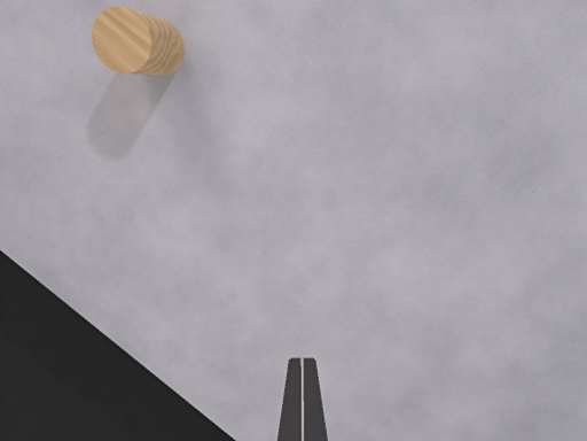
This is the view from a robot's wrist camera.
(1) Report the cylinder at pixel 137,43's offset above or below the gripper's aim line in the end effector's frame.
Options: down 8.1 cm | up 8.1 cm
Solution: up 8.1 cm
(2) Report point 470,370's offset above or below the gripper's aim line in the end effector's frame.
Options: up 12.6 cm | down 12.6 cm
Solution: down 12.6 cm
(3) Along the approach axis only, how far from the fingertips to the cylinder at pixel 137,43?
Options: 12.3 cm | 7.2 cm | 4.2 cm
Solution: 12.3 cm
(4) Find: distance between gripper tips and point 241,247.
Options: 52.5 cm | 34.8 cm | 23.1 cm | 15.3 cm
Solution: 15.3 cm
